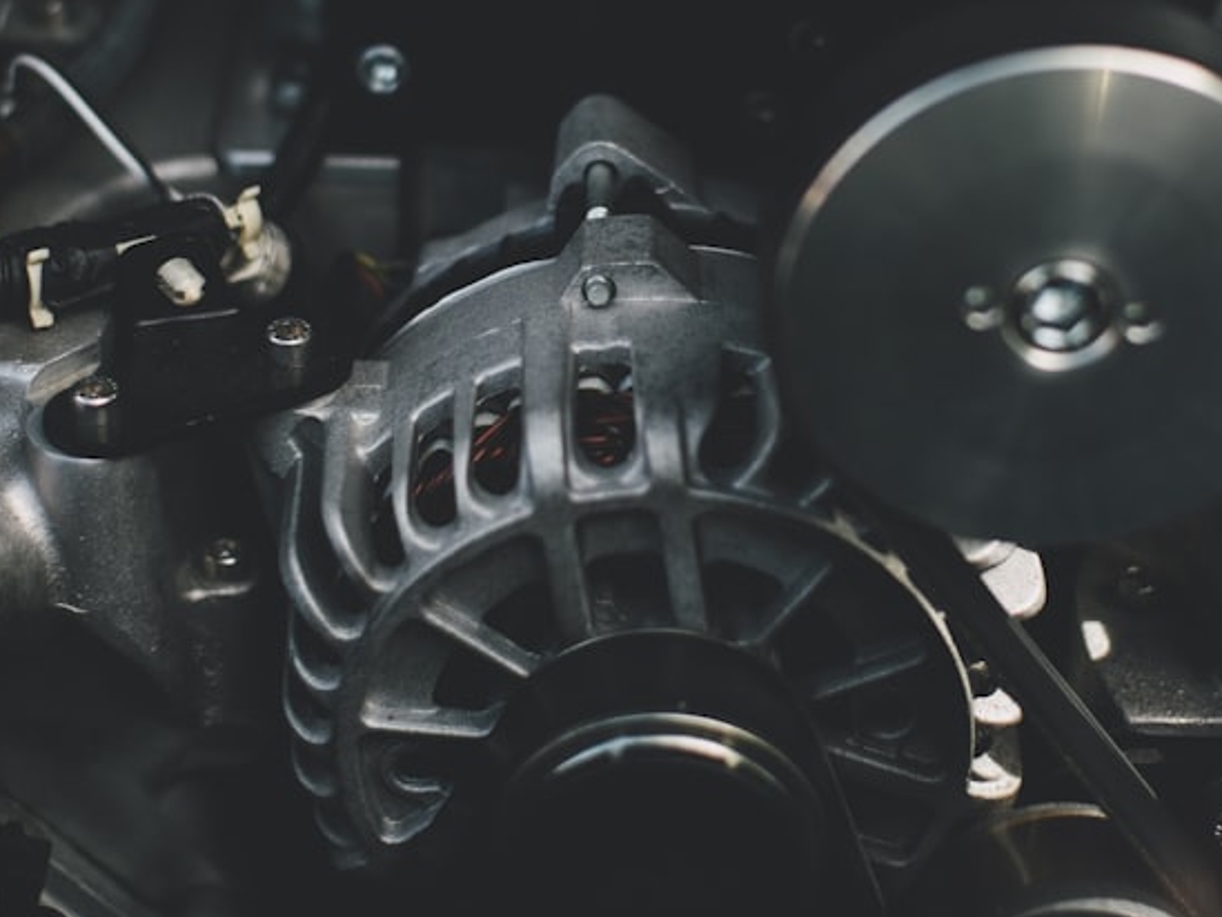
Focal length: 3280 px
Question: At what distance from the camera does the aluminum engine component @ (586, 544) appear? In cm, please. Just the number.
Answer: 65.8

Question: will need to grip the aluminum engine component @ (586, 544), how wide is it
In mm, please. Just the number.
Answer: 143

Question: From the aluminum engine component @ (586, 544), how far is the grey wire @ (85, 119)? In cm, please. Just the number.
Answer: 18.4

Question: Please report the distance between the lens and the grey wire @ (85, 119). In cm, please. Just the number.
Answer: 76.6

